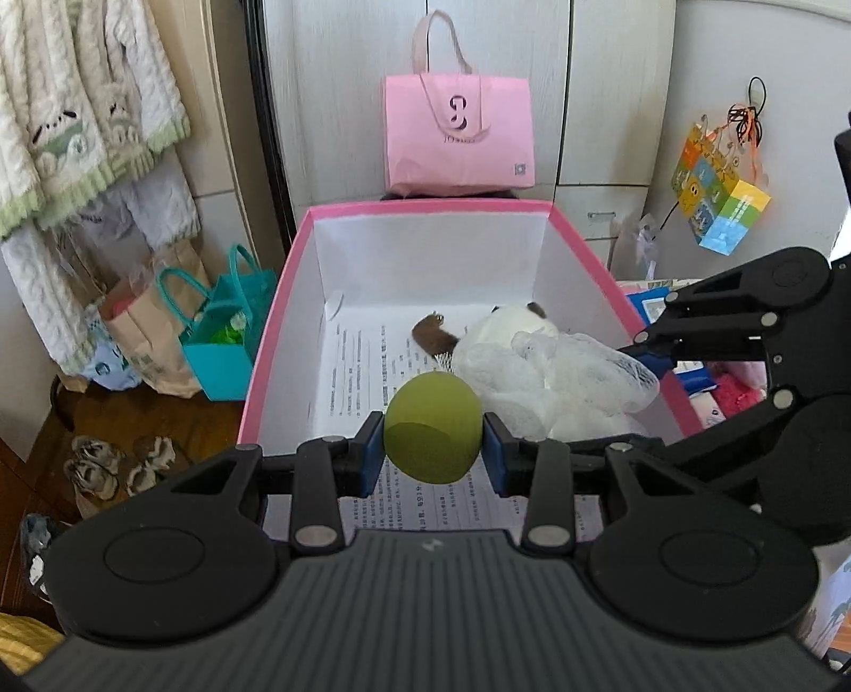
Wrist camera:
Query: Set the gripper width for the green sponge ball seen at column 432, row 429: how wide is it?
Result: roughly 3.3 cm
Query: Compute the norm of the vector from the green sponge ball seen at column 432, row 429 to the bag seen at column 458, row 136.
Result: roughly 76.9 cm
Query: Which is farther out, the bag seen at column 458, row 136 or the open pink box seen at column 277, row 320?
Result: the bag
